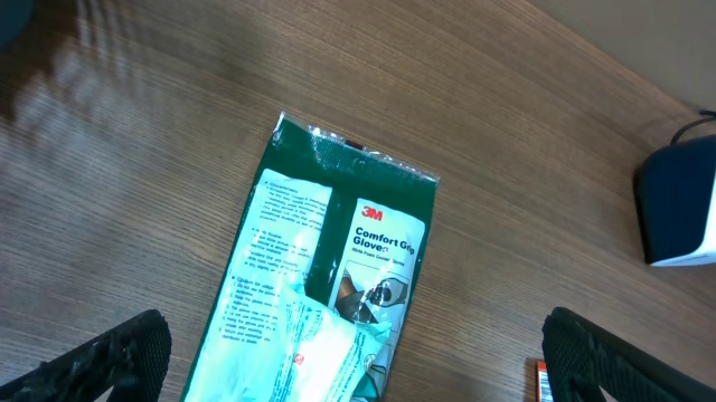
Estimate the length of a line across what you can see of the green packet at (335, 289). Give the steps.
Physical size ≈ 12.7 cm
Edge pixels: (231, 255), (405, 313)
Size in the image = sqrt((405 - 231)^2 + (313 - 255)^2) = 183 px
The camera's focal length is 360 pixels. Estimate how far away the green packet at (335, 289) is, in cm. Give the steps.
Depth = focal length * physical size / size in the image = 360 * 12.7 / 183 = 25.0 cm
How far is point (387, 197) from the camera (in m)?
0.281
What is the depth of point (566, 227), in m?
0.340
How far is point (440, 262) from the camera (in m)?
0.293
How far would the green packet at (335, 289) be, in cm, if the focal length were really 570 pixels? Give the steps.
Depth = focal length * physical size / size in the image = 570 * 12.7 / 183 = 39.6 cm
